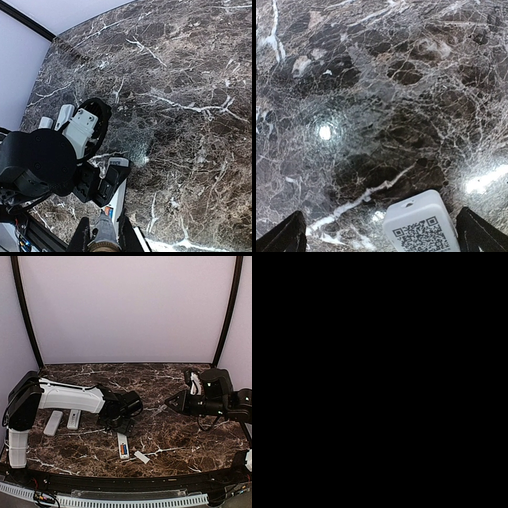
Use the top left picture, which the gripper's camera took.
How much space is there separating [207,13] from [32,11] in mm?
696

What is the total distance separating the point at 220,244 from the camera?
220 millimetres

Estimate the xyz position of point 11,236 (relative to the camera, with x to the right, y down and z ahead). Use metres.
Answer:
(-0.386, 0.388, 0.501)

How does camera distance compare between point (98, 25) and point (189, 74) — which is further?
point (98, 25)

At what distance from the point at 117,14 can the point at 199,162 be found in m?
0.508

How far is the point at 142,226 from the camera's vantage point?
0.978 ft

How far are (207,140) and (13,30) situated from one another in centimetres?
86.0

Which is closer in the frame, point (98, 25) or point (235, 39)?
point (235, 39)

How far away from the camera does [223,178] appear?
0.255 meters

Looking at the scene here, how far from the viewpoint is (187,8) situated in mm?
393

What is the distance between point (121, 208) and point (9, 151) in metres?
0.243

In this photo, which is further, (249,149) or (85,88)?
(85,88)

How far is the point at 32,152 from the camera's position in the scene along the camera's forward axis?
0.151m

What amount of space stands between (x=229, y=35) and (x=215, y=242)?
0.360m

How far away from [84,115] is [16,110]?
0.590m

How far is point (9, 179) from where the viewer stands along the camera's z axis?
0.155 metres

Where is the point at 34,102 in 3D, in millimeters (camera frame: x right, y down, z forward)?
(-352, -91, 674)

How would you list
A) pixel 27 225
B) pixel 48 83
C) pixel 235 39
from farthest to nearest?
1. pixel 48 83
2. pixel 27 225
3. pixel 235 39

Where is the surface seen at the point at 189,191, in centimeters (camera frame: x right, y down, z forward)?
(10.1, 10.0, 27.7)

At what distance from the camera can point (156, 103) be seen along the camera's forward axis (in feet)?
1.197

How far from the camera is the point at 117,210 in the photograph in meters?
0.316

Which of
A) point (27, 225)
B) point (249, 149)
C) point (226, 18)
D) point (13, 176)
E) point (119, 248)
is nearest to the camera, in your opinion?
point (119, 248)

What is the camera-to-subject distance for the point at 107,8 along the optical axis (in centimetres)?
59.4
